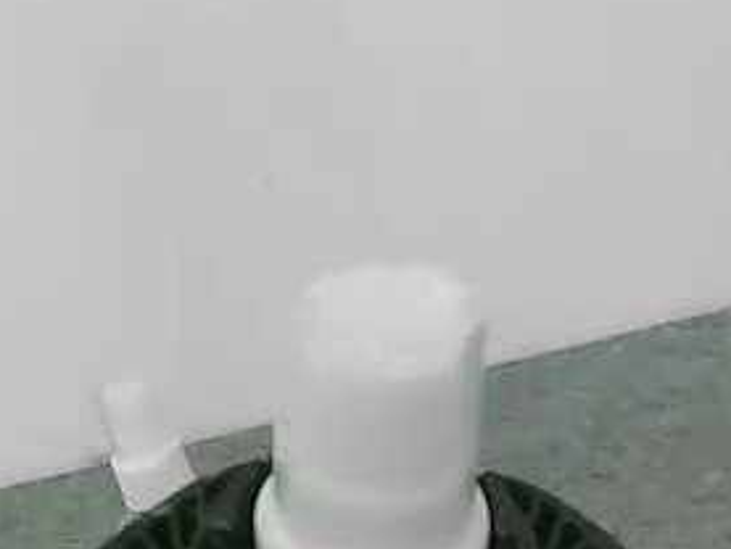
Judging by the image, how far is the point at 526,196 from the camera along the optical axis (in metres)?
0.551

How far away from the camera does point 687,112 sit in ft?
1.810

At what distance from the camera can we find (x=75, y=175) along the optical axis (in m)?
0.502

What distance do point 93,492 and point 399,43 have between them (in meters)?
0.237

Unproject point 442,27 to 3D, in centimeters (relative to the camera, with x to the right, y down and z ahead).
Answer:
(3.3, -10.6, 51.0)

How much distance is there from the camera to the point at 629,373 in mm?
527

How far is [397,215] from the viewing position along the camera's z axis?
1.779ft

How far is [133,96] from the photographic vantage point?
492 mm

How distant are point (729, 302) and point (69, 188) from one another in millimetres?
325

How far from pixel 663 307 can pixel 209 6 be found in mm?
269

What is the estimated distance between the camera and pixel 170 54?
48.8 cm

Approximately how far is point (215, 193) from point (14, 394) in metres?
0.129

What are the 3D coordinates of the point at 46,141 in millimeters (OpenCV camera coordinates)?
(-131, -55, 493)

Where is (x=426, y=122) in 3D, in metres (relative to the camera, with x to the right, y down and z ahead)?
(0.027, -0.067, 0.527)

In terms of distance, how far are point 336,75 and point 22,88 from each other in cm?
12.8

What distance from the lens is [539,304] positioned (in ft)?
1.892

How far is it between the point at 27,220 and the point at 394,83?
16.6 cm

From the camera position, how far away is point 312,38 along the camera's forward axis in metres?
0.498
